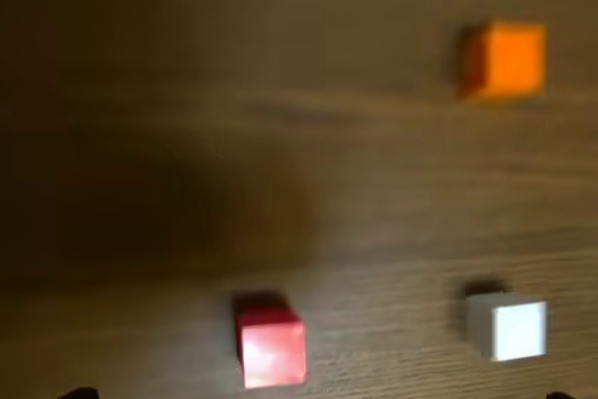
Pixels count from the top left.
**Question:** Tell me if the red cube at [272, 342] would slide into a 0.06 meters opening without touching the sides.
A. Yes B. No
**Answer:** A

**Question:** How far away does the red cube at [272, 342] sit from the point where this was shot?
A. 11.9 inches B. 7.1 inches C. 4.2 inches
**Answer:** B

